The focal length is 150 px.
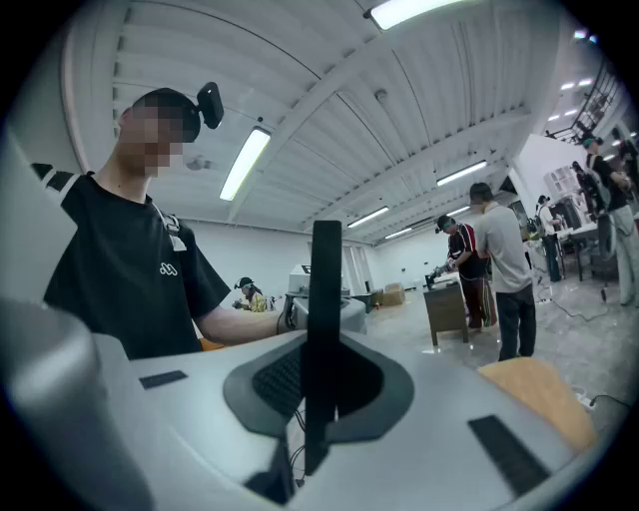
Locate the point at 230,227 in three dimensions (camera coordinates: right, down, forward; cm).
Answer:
(-187.9, -59.4, 279.3)

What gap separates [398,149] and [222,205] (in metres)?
3.181

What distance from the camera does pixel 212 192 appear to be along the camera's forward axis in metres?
2.037

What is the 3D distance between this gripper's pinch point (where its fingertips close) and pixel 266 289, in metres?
3.132

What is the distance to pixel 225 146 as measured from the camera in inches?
55.04

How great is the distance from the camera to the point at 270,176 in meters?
2.092

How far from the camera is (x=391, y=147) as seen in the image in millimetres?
1881

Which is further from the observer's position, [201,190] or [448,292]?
[201,190]

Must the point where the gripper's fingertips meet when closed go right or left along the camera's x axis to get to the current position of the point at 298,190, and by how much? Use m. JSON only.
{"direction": "left", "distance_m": 0.416}

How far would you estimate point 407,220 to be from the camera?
467.9 cm

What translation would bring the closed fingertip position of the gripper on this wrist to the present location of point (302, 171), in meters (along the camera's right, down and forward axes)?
(-0.294, -1.365, 2.032)

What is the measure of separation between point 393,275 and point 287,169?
484.4 cm

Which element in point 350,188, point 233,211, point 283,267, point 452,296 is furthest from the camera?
point 283,267

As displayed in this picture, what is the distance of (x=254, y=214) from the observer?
2.935m

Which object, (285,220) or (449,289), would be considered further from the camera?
(285,220)

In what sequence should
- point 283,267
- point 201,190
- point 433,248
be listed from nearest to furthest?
point 201,190, point 283,267, point 433,248

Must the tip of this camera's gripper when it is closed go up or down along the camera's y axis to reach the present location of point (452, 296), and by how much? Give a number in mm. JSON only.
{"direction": "down", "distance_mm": 432}

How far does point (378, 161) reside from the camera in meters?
2.166

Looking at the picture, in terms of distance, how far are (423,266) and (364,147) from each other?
4.486m

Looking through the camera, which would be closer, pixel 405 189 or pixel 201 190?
pixel 201 190

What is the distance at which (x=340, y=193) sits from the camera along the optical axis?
289.6 cm

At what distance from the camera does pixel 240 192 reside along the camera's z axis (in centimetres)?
211.0

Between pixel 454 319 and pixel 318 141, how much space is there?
2.775 metres

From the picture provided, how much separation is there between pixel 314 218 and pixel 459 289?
311.5cm

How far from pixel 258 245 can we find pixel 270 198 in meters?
1.059

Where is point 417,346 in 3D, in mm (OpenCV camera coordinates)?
(1248, 1180, 1581)

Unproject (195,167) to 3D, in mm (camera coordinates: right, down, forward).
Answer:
(-1702, -1198, 1497)
